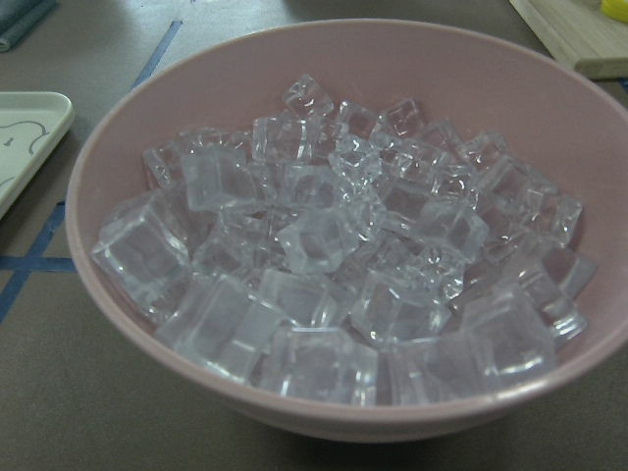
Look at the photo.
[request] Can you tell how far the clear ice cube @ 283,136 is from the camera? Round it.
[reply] Roughly 22 cm.
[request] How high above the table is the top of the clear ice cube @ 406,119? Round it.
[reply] Roughly 6 cm.
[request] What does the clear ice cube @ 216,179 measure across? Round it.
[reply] Roughly 3 cm.
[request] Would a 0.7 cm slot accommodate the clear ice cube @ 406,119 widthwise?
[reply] No.
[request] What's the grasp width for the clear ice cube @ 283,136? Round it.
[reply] Roughly 3 cm.
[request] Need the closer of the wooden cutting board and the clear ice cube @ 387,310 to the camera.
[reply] The clear ice cube.
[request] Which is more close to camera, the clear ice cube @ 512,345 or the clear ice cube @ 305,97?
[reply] The clear ice cube @ 512,345.
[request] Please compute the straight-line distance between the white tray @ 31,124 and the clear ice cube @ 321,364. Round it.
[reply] Roughly 33 cm.
